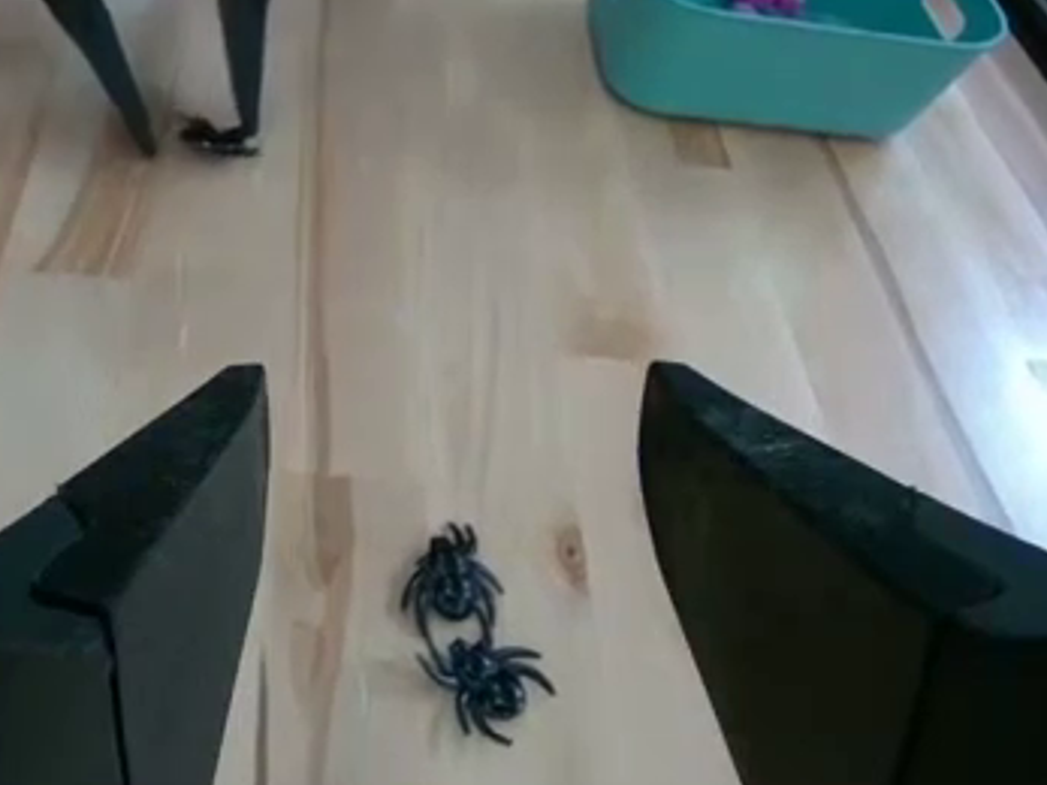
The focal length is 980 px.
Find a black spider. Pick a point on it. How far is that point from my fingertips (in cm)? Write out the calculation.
Where the fingertips would meet: at (476, 423), depth ~ 10.9 cm
Black spider: at (487, 671), depth ~ 24.3 cm
Forward = object depth - fingertip depth = 24.3 - 10.9 = 13.4 cm
Right of the fingertips ~ 1.6 cm
Down from the fingertips ~ 8.5 cm
Total distance = sqrt(forward**2 + right**2 + down**2) = sqrt(13.4**2 + 1.6**2 + 8.5**2) = 15.9 cm
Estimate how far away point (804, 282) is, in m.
0.35
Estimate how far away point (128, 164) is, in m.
0.34
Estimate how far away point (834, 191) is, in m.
0.39
